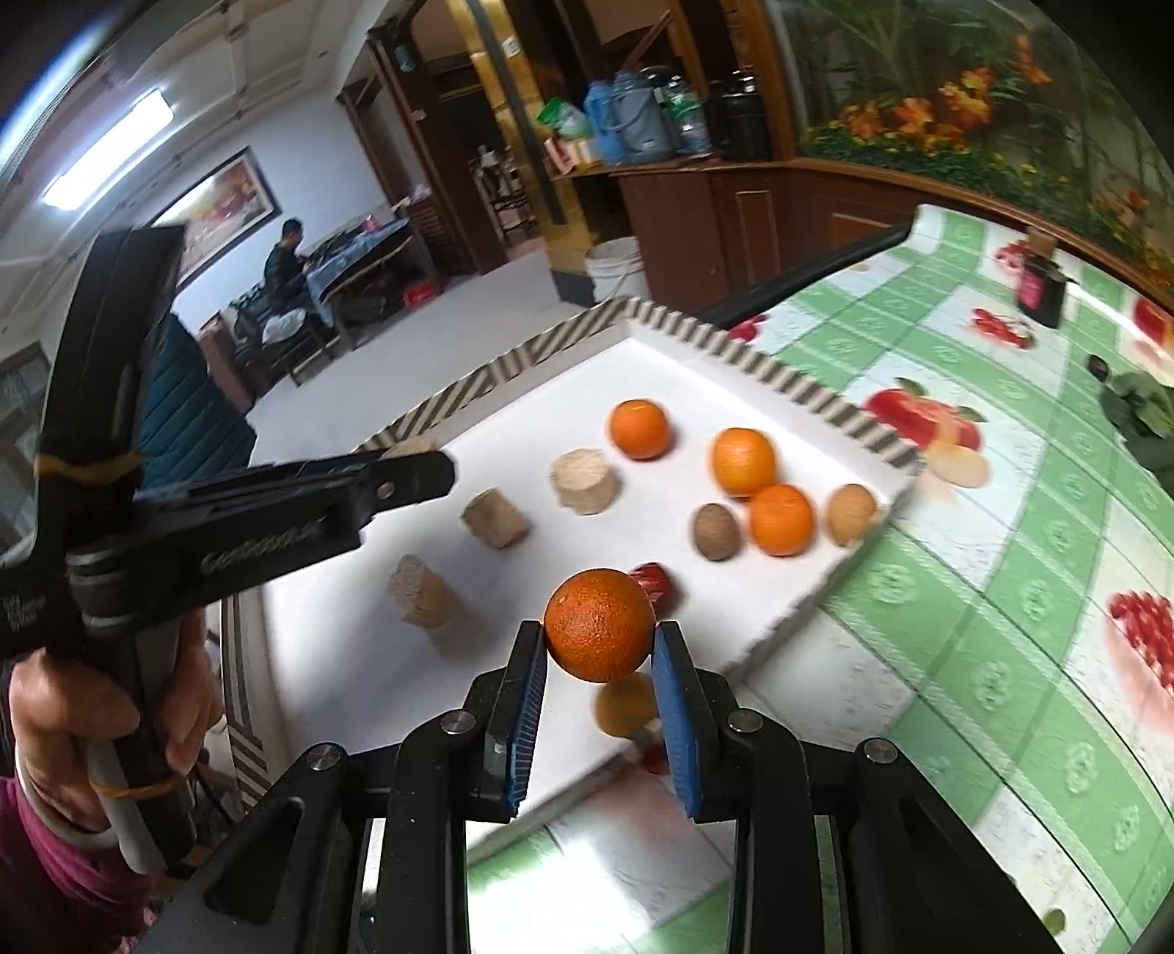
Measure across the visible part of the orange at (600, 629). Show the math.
Physical span: about 3.0 cm
Opposite edges: (590, 570), (610, 681)
Apparent span = sqrt((610 - 590)^2 + (681 - 570)^2) = 113 px
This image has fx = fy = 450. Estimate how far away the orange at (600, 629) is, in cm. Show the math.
Distance from the camera = focal length * physical span / apparent span = 450 * 3.0 / 113 = 11.9 cm
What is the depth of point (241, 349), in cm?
296.2
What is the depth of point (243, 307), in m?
2.77
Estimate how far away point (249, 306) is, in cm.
274.1
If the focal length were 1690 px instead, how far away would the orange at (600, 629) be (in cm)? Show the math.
Distance from the camera = focal length * physical span / apparent span = 1690 * 3.0 / 113 = 44.9 cm
